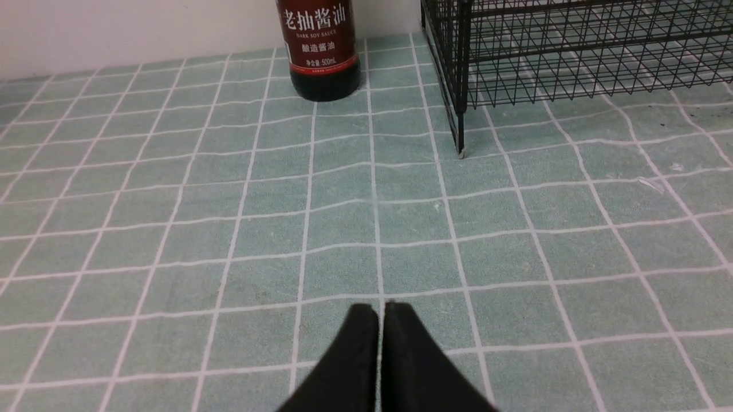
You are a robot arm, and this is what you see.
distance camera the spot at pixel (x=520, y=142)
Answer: 40.2 centimetres
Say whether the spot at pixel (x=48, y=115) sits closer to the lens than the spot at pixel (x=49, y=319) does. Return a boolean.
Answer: false
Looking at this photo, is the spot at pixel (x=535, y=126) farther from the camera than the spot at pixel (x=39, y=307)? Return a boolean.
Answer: true
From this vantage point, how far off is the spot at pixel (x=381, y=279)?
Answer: 30.9 centimetres
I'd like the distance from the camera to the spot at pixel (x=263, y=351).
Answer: 27.8 centimetres
